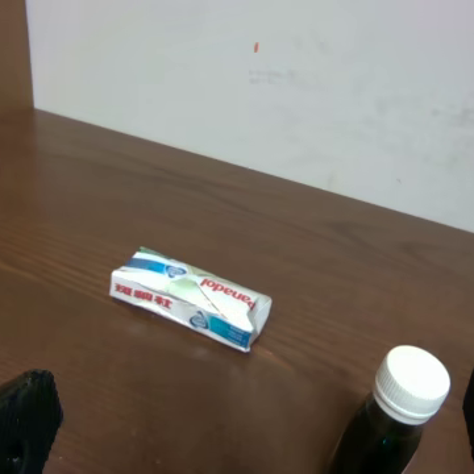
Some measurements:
* **the white Panadol packet at (190, 299) estimated length:** 4.9 inches
* **estimated width of the white Panadol packet at (190, 299):** 1.8 inches
* **est. distance the white Panadol packet at (190, 299) to the white cap at (410, 383):** 7.2 inches
* **closer: the white Panadol packet at (190, 299) or the white cap at (410, 383):** the white cap
